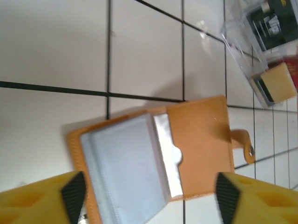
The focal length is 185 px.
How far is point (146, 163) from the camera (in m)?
0.17
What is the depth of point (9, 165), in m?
0.12
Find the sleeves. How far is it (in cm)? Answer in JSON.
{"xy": [123, 168], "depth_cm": 15.9}
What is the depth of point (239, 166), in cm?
30.6
